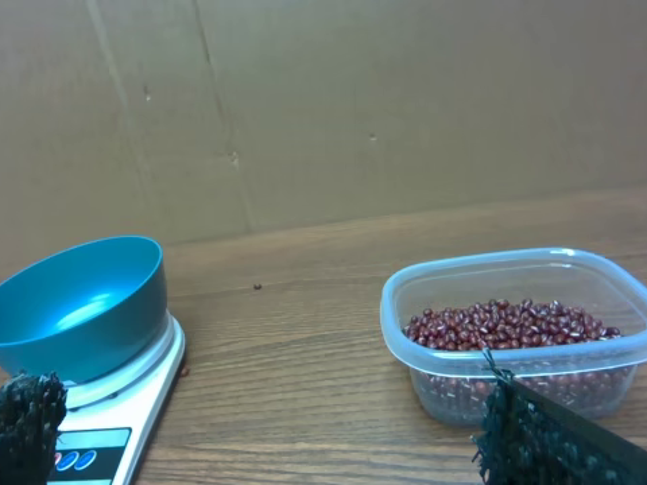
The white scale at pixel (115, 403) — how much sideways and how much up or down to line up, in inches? left 5.2; down 7.5
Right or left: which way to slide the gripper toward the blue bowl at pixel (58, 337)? left
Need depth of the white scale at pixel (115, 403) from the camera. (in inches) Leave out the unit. 13.7
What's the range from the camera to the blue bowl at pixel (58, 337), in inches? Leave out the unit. 12.2
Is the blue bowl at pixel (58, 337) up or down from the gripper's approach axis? down
